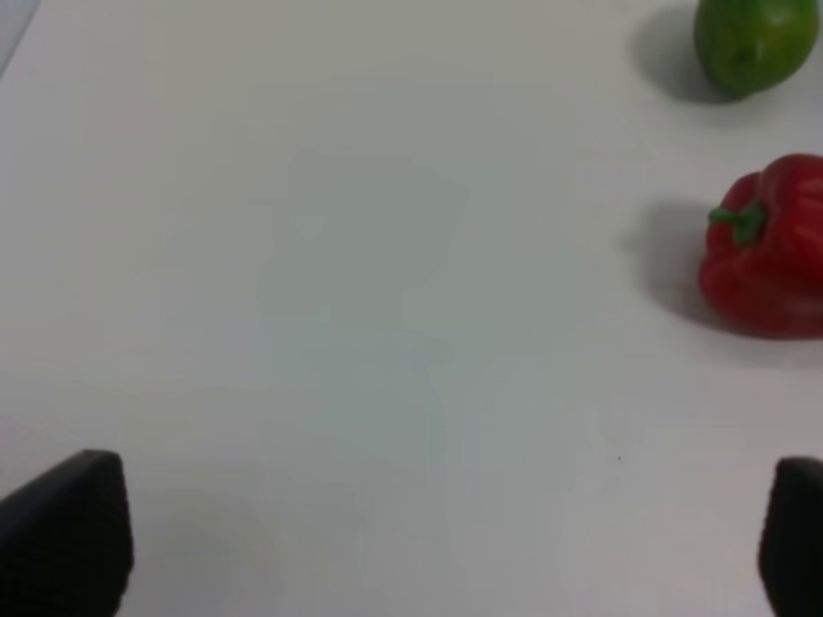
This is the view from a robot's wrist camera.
How far does the green lime at (752,44) sit to either side of the jaws?
right: 0.176 m

How far must I translate sideways so my jaws align with the red bell pepper at (761,270)?
right: 0.161 m

I need the approach-axis distance from the fingertips to the red bell pepper at (761,270).
0.247 m

How far away along the pointing direction is the green lime at (752,44) from the gripper fingertips?
0.338 m

